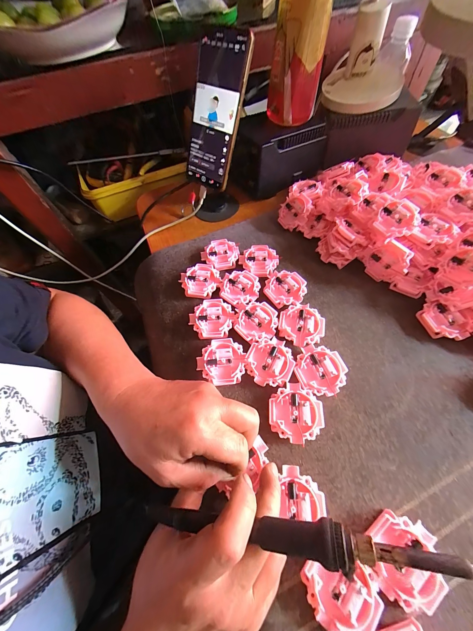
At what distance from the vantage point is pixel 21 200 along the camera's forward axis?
1.286 feet

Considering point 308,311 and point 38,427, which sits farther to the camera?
point 308,311

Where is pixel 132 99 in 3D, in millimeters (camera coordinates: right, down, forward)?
(-164, -339, 361)

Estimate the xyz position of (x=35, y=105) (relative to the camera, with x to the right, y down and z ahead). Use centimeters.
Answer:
(-28.7, -29.9, 32.7)

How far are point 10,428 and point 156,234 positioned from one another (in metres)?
0.314

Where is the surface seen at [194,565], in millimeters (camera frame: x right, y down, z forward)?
(-25, 150, 138)

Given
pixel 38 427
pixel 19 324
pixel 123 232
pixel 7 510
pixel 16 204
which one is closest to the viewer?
pixel 7 510

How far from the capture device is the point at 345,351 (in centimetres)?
26.9

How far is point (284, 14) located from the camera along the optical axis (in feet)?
0.970

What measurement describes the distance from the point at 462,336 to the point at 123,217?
0.615 metres

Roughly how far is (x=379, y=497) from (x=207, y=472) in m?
0.156

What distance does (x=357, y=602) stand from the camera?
165 mm

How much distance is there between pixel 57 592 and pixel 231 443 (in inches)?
6.69

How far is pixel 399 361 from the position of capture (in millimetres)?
260

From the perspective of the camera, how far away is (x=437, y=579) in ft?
0.561

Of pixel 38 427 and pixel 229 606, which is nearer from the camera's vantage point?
pixel 229 606

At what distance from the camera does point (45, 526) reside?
18.9 centimetres

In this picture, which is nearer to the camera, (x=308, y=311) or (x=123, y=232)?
(x=308, y=311)

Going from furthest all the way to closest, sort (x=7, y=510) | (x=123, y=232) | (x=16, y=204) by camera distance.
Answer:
(x=123, y=232)
(x=16, y=204)
(x=7, y=510)

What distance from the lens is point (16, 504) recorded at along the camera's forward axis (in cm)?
17.7

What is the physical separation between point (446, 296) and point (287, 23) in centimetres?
40.1

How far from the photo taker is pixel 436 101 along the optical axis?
0.671 meters

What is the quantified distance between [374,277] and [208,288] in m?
0.227
